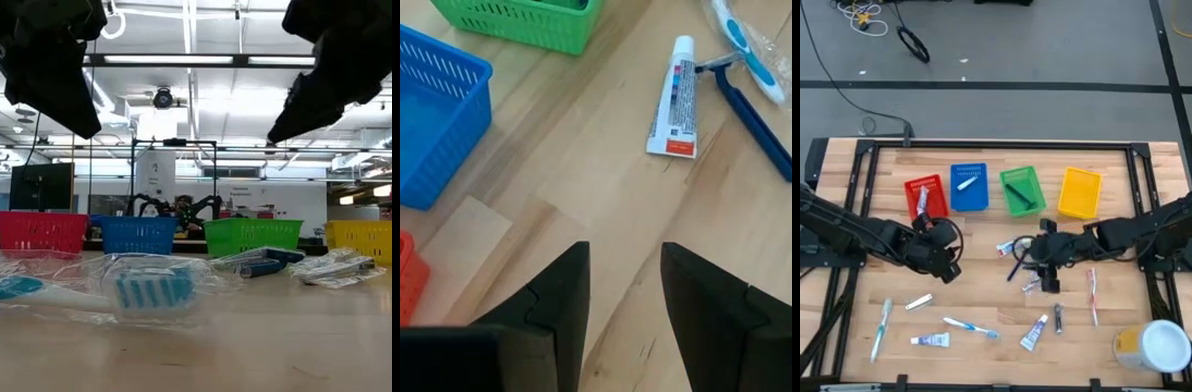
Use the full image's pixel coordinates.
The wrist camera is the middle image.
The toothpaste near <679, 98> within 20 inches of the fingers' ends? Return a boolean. True
